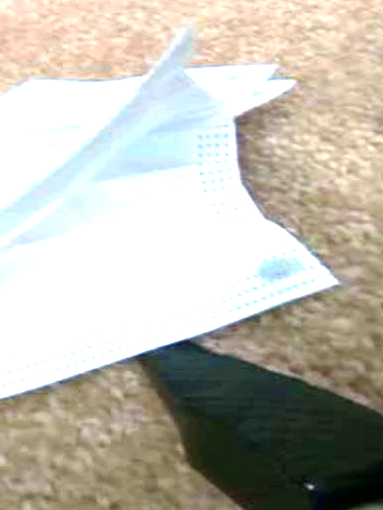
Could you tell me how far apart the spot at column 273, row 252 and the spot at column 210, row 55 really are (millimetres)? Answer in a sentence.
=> In the real scene, the spot at column 273, row 252 and the spot at column 210, row 55 are separated by 105 mm, point to point.
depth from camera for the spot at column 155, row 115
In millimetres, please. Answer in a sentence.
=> Seen from the camera, the spot at column 155, row 115 lies at a depth of 148 mm.
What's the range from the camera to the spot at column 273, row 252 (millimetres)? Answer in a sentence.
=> Measured from the camera, the spot at column 273, row 252 is 130 mm away.
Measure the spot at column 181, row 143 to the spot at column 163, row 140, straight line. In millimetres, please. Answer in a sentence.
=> The vector from the spot at column 181, row 143 to the spot at column 163, row 140 has a length of 4 mm.
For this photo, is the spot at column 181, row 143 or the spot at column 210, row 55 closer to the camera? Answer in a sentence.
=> Between the spot at column 181, row 143 and the spot at column 210, row 55, the one more in the foreground is the spot at column 181, row 143.
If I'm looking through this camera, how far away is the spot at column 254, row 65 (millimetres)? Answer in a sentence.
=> The camera depth at the spot at column 254, row 65 is 186 mm.
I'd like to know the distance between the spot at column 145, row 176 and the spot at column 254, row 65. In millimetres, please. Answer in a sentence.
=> The actual distance between the spot at column 145, row 176 and the spot at column 254, row 65 is close to 73 mm.
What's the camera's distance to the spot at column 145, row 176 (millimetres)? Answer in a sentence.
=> The spot at column 145, row 176 lies at roughly 143 mm from the camera.
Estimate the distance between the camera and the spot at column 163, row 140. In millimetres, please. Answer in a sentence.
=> The spot at column 163, row 140 has a depth from the camera of 148 mm.
